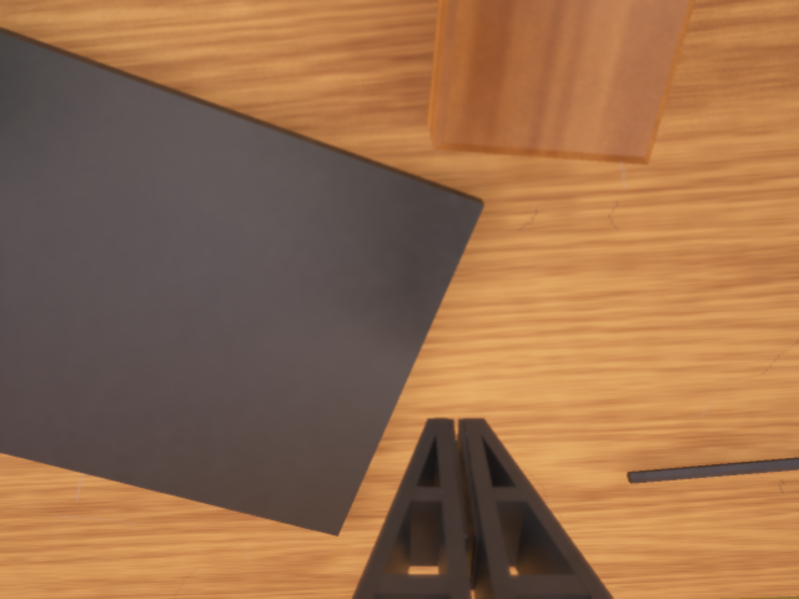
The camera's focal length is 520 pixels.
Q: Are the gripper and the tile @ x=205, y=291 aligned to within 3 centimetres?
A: no
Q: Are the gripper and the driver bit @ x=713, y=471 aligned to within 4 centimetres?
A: no
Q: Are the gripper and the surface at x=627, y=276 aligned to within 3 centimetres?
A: no
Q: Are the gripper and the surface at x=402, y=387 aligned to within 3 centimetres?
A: yes
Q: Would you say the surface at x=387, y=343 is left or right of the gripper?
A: left
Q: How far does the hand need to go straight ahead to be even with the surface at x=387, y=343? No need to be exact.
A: 1 inch
